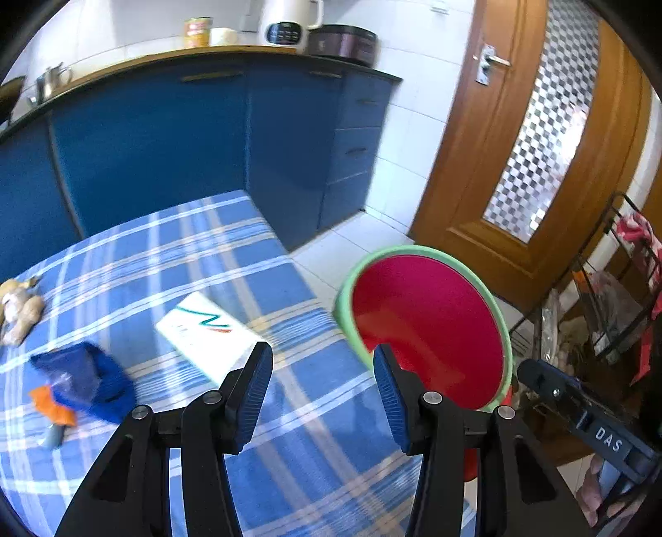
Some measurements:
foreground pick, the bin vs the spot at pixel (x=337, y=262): bin
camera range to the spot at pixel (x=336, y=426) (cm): 16.5
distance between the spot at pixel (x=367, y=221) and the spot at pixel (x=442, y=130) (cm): 64.1
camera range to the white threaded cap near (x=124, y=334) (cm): Not found.
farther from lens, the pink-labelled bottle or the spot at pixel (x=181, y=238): Pink-labelled bottle not visible.
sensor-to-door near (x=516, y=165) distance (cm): 71.2
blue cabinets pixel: (x=165, y=136)
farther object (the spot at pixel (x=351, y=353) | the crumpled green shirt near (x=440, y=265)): Not in the image.
